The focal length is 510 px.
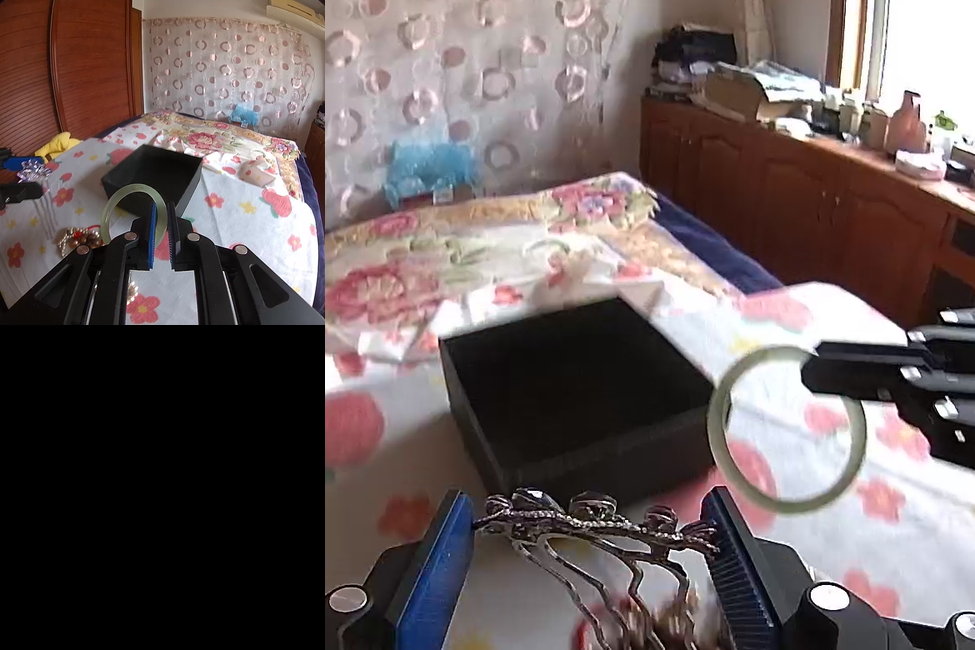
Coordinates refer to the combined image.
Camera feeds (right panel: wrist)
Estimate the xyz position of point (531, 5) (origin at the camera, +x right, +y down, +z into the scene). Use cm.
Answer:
(-42.8, -130.2, 173.9)

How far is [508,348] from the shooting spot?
0.318 metres

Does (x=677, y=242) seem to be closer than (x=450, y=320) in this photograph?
No

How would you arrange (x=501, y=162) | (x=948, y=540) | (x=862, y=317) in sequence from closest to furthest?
(x=948, y=540) < (x=862, y=317) < (x=501, y=162)

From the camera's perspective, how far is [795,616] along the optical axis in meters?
0.067

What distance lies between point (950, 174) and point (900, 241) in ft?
1.108

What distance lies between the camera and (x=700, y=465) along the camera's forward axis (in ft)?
0.914

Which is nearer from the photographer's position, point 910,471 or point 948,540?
point 948,540

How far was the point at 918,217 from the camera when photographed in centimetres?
125.0

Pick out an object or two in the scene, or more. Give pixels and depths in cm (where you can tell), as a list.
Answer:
- silver jewelled hair comb (590, 521)
- open black box (575, 387): 34.0 cm

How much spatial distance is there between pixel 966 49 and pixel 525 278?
1.746 metres

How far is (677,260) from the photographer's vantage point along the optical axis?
1.193 metres

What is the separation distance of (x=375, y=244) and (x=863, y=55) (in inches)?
75.16

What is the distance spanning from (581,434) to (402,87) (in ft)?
6.315

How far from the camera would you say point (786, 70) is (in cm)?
179.2

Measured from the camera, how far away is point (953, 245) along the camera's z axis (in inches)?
46.43

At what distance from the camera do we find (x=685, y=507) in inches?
10.68

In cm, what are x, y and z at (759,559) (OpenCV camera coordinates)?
(2.0, 4.1, 8.3)
